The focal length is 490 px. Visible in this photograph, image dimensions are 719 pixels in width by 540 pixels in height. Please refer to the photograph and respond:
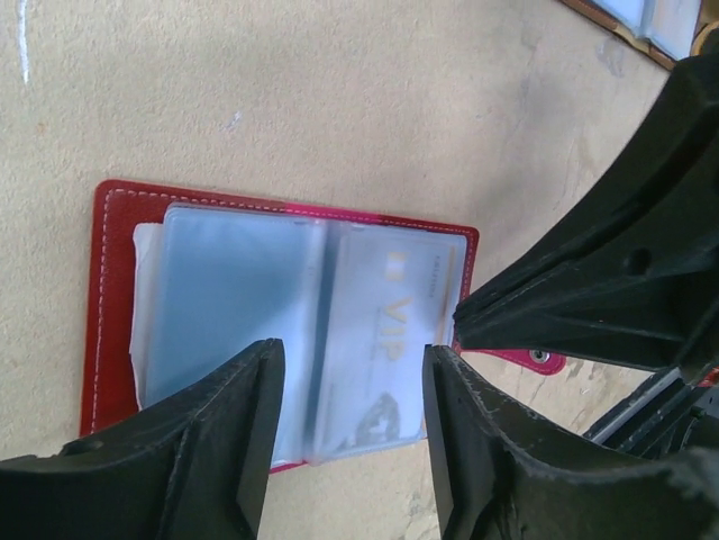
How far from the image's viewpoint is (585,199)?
0.160m

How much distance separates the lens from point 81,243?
143 mm

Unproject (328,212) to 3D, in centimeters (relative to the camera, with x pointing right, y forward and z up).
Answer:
(-1.2, 18.7, 2.2)

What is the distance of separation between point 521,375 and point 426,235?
0.130 m

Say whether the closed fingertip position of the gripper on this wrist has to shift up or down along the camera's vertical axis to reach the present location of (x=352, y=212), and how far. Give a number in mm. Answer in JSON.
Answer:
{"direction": "up", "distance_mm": 48}

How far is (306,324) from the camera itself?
0.585ft

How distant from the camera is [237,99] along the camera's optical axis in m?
0.161

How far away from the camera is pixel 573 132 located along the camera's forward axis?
0.267 m

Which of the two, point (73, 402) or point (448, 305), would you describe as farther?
point (448, 305)

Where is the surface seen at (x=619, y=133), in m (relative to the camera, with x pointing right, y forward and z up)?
(0.162, 0.295, 0.085)

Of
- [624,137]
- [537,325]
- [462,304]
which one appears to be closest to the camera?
[537,325]

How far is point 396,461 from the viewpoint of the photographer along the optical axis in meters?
0.234

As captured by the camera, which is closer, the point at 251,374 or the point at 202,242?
the point at 251,374

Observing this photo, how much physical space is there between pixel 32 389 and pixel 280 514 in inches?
4.24

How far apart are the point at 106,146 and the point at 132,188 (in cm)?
1.3

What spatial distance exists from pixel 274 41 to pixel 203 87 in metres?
0.030

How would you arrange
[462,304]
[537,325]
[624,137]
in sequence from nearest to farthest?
[537,325], [462,304], [624,137]

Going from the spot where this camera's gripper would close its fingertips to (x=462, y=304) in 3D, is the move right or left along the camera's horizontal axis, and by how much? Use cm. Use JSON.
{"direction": "right", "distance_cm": 4.4}

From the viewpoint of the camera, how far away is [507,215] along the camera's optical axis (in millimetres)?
248

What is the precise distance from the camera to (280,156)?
172 millimetres

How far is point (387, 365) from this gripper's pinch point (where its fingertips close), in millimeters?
55

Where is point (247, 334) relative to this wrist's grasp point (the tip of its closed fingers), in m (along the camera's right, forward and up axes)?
(-0.036, 0.016, 0.003)

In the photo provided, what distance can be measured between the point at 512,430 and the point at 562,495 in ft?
0.117

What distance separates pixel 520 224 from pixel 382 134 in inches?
4.00

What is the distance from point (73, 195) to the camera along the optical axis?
0.139 m

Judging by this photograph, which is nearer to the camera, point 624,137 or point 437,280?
point 437,280

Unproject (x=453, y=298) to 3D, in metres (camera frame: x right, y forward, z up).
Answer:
(0.042, 0.217, -0.013)
